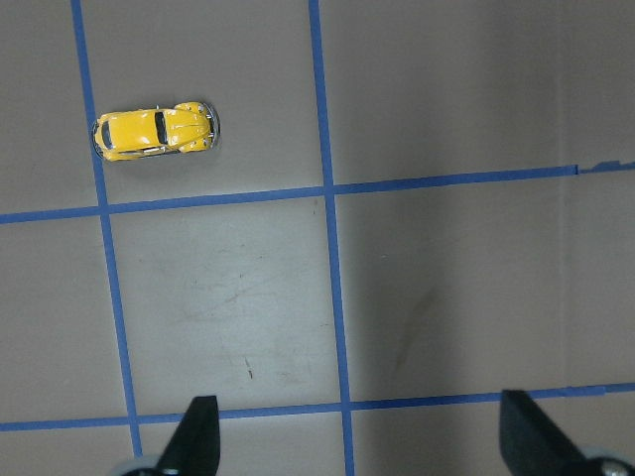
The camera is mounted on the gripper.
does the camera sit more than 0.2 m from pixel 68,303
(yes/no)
yes

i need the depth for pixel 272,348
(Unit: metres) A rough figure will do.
0.50 m

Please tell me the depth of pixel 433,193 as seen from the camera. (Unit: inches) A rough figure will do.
19 in

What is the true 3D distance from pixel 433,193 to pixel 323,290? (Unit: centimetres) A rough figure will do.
15 cm

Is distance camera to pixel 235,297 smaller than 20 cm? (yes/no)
no

